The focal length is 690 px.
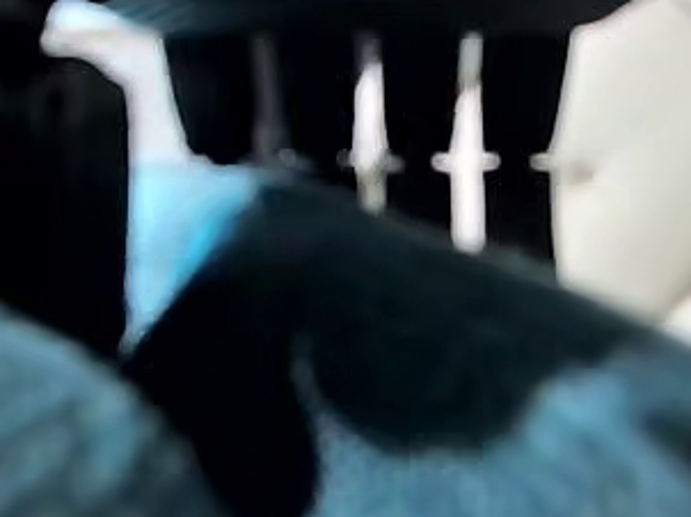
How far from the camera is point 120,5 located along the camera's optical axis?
0.278ft

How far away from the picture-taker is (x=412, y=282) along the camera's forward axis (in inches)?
3.19

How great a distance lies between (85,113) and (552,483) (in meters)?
0.07

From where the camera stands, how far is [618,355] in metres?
0.07

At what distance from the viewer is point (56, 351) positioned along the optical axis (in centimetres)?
6.6

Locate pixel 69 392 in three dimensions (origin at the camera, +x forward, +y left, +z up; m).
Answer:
(0.061, 0.023, -0.011)

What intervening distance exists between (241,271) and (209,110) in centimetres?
4.4

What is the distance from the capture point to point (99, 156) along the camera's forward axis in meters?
0.10

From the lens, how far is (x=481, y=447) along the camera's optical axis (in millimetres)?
69

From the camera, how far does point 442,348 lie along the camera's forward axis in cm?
7.5

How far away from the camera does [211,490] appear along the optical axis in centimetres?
6.8

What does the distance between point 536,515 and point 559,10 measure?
0.186ft

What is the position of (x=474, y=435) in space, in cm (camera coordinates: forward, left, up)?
(7.0, -1.3, -1.7)

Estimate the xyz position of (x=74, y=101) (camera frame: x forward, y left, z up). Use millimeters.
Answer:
(93, 36, 21)

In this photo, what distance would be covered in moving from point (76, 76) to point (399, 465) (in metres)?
0.07

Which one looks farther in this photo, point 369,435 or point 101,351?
point 101,351

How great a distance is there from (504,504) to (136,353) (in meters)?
0.04

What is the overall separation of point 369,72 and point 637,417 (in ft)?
0.27

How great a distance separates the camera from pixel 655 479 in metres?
0.07
